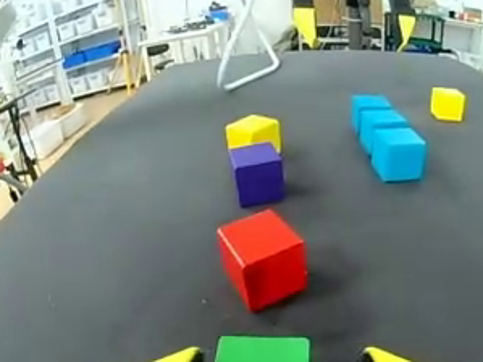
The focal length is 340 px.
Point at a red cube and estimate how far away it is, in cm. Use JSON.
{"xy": [260, 249], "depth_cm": 14.2}
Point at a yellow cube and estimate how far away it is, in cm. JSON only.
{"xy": [249, 130], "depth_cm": 24.8}
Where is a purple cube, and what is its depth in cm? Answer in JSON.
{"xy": [257, 165], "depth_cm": 20.4}
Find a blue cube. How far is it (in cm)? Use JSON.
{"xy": [401, 149], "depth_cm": 22.3}
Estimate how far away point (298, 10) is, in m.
0.282
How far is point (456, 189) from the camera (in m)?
0.226
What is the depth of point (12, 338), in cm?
13.3
